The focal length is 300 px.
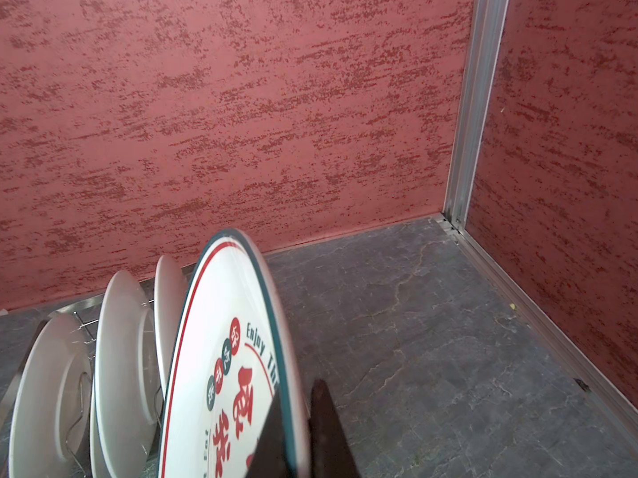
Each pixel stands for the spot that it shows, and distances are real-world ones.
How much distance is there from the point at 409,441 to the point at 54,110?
621 mm

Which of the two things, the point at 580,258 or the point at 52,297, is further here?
the point at 52,297

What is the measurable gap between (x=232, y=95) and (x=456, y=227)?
49.2cm

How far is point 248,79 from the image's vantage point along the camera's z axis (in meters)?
0.438

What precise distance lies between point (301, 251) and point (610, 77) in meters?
0.469

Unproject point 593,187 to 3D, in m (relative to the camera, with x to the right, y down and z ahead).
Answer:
(0.327, -0.058, 0.384)

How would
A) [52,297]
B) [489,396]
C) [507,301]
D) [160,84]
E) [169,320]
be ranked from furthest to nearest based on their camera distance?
[52,297]
[507,301]
[160,84]
[489,396]
[169,320]

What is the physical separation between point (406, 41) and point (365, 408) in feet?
1.607

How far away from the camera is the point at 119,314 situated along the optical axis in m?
0.269

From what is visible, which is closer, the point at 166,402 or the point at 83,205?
the point at 166,402

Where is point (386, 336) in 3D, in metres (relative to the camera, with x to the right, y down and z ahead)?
(0.094, 0.131, 0.444)

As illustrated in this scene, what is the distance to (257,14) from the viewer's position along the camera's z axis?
1.295ft

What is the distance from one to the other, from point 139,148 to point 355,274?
1.346 ft

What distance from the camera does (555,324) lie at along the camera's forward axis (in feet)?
1.605

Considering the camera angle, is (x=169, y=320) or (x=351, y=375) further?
(x=351, y=375)

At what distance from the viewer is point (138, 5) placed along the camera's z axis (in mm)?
358

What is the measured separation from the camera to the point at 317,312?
1.598 feet

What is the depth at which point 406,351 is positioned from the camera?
1.392 feet

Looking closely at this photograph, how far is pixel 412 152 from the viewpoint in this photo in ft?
1.887

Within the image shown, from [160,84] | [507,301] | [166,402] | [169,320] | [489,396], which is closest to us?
[166,402]

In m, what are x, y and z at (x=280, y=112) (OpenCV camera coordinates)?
(-0.065, -0.191, 0.476)

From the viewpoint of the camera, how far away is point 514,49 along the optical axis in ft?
1.458

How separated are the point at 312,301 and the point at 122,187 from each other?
373mm
